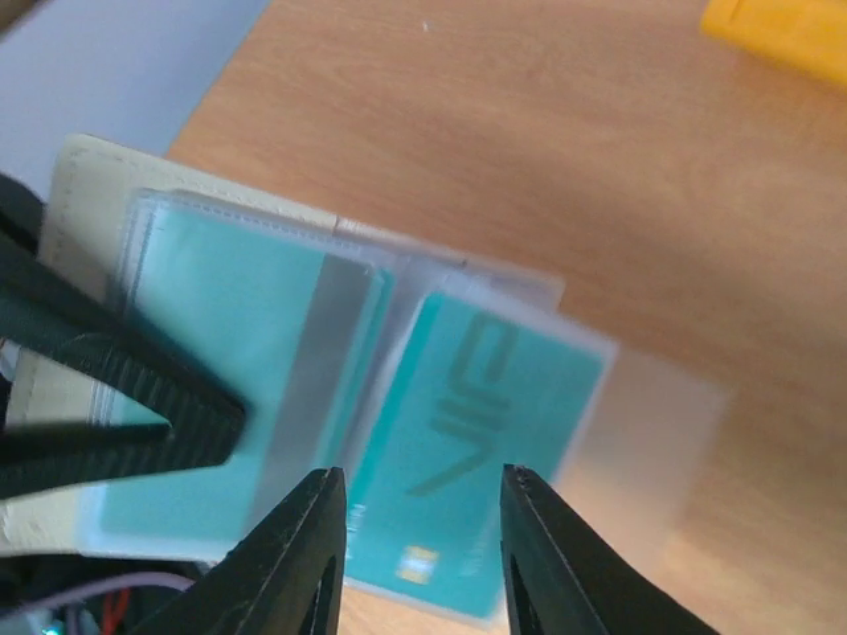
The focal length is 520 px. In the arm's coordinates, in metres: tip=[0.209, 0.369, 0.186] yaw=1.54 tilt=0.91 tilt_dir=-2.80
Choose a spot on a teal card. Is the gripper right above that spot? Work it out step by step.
Teal card: pixel (490, 393)
Where the gripper would land: (507, 505)
Gap right in the image ~ 0.000 m
Gap up in the image ~ 0.028 m
Image right, in the arm's axes = (cos(yaw), sin(yaw)) = (cos(1.54), sin(1.54)) = (0.031, 1.000)
Image up, in the arm's axes = (-sin(yaw), cos(yaw)) = (-1.000, 0.031)
Move = gap right * image right + gap up * image up = 0.000 * (0.031, 1.000) + 0.028 * (-1.000, 0.031) = (-0.028, 0.001) m
New position = tip + move = (0.209, 0.369) + (-0.028, 0.001) = (0.181, 0.370) m
Distance to move = sqrt((-0.028)**2 + 0.001**2) = 0.028 m
Lined up (within 0.02 m)? 0.028 >= 0.02, so no
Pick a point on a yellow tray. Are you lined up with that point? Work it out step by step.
Yellow tray: pixel (801, 33)
Where the gripper would land: (507, 505)
Gap right in the image ~ 0.127 m
Gap up in the image ~ 0.204 m
Image right, in the arm's axes = (cos(yaw), sin(yaw)) = (cos(1.54), sin(1.54)) = (0.031, 1.000)
Image up, in the arm's axes = (-sin(yaw), cos(yaw)) = (-1.000, 0.031)
Move = gap right * image right + gap up * image up = 0.127 * (0.031, 1.000) + 0.204 * (-1.000, 0.031) = (-0.200, 0.133) m
New position = tip + move = (0.209, 0.369) + (-0.200, 0.133) = (0.009, 0.502) m
Distance to move = sqrt((-0.200)**2 + 0.133**2) = 0.240 m
Lined up (within 0.02 m)? 0.240 >= 0.02, so no
